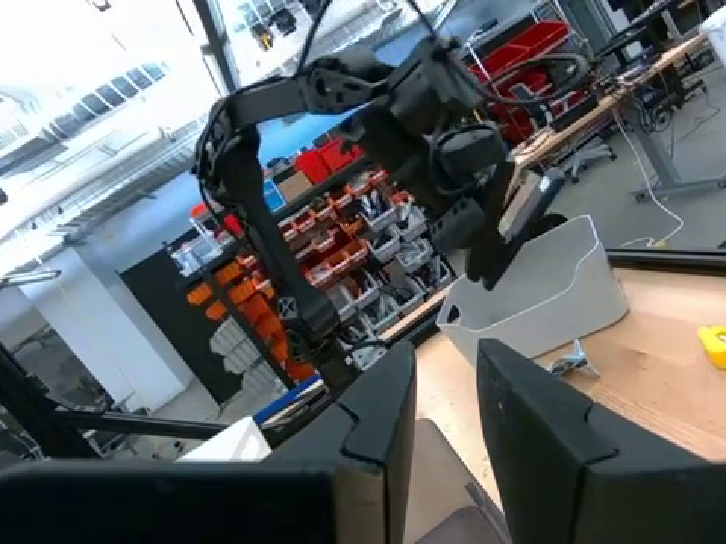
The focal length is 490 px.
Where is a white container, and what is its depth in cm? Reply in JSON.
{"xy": [557, 300], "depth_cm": 48.7}
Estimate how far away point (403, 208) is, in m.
2.457
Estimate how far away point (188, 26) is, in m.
3.354
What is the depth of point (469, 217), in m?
0.483
